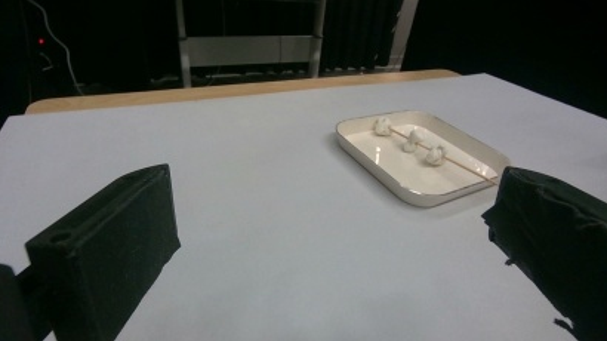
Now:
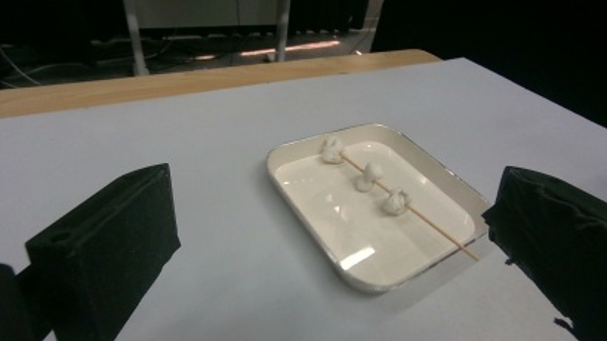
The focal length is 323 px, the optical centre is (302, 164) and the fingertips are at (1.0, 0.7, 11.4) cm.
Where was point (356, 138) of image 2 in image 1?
[399, 122]
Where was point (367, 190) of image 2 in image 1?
[412, 151]
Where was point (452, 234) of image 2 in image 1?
[480, 173]
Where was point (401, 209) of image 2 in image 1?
[440, 160]
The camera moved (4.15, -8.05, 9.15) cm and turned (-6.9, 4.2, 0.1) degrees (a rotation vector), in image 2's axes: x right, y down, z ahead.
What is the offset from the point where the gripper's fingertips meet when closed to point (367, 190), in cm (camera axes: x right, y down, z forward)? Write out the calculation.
In image 1: (412, 151)
Lens distortion: small
Corrected for the turn = (412, 151) rotated by (6.9, -4.2, -0.1) degrees = (387, 112)
Parallax in y = 112 − 190 = -78 px
Pixels from centre = 112 − 164 = -52 px
Depth = (focal length × move down − pixels from centre × move ahead) ÷ parallax = (323 × (-8.05) − (-52) × 9.15) ÷ (-78) = (-2600.15 − (-475.8)) ÷ (-78) = -2124.35 ÷ (-78) = 27.2 cm
Right of the camera = (x − centre x) × depth ÷ focal length = (367 − 302) × 27.2 ÷ 323 = 5.5 cm
Down from the camera = (y − centre y) × depth ÷ focal length = (190 − 164) × 27.2 ÷ 323 = 2.2 cm
Offset = (right, down, depth) − fingertips = (5.5, 2.2, 27.2) − (1.0, 0.7, 11.4) = (4.5, 1.5, 15.8) cm
Between the fingers? no
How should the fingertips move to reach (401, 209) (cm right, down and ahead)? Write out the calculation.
In image 1: (440, 160)
Lens distortion: small
Corrected for the turn = (440, 160) rotated by (6.9, -4.2, -0.1) degrees = (414, 121)
Parallax in y = 121 − 209 = -88 px
Pixels from centre = 121 − 164 = -43 px
Depth = (focal length × move down − pixels from centre × move ahead) ÷ parallax = (323 × (-8.05) − (-43) × 9.15) ÷ (-88) = (-2600.15 − (-393.45)) ÷ (-88) = -2206.7 ÷ (-88) = 25.1 cm
Right of the camera = (x − centre x) × depth ÷ focal length = (401 − 302) × 25.1 ÷ 323 = 7.7 cm
Down from the camera = (y − centre y) × depth ÷ focal length = (209 − 164) × 25.1 ÷ 323 = 3.5 cm
Offset = (right, down, depth) − fingertips = (7.7, 3.5, 25.1) − (1.0, 0.7, 11.4) = (6.7, 2.8, 13.7) cm
Between the fingers? no
